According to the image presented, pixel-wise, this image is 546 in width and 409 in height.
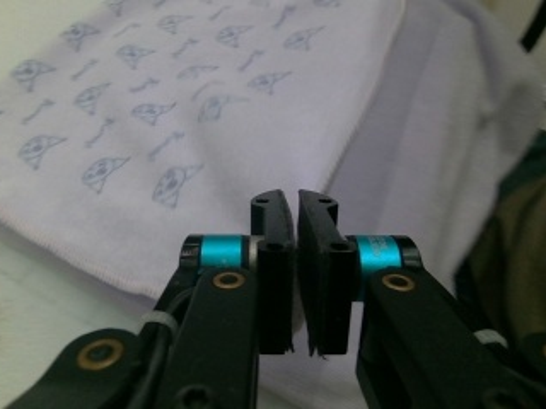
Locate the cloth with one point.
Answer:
[174, 128]

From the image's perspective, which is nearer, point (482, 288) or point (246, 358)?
point (246, 358)

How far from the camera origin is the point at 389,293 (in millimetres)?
69

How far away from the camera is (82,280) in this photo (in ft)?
0.60

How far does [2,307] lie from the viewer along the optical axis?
0.17 meters

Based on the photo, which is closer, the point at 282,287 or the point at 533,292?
the point at 282,287

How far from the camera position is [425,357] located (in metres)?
0.05

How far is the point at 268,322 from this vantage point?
83 mm

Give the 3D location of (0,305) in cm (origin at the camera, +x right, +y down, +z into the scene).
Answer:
(-13.6, 5.1, 17.5)

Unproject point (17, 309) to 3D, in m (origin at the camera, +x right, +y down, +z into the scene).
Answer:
(-0.126, 0.052, 0.174)

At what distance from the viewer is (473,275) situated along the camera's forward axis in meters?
0.29

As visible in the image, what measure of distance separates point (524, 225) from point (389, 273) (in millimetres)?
252

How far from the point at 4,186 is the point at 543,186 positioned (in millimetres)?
378

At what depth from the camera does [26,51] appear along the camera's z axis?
11.88 inches

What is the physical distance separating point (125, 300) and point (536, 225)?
0.892 ft

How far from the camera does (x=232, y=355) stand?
0.05m

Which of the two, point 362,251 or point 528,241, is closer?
point 362,251
